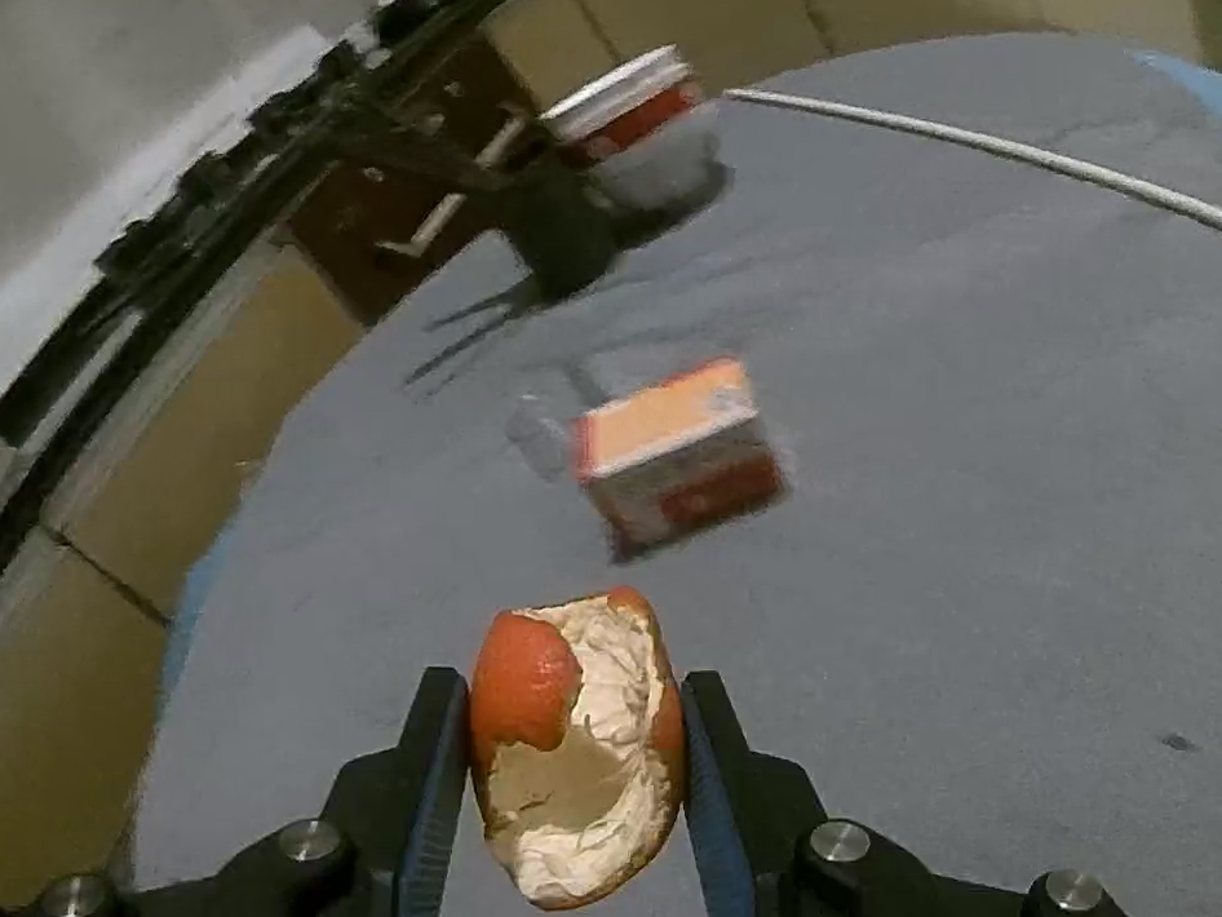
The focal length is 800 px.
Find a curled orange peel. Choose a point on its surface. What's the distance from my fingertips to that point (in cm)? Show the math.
Where the fingertips would meet: at (565, 699), depth ≈ 12.9 cm
Curled orange peel: at (579, 767), depth ≈ 10.4 cm
Ahead = object depth - fingertip depth = 10.4 - 12.9 = -2.5 cm
Right of the fingertips ≈ 0.2 cm
Down from the fingertips ≈ 0.3 cm
Total distance = √(ahead² + right² + down²) = √((-2.5)² + 0.2² + 0.3²) = 2.5 cm
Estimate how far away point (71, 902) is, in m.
0.065
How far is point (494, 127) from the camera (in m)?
1.133
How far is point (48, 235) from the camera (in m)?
1.086
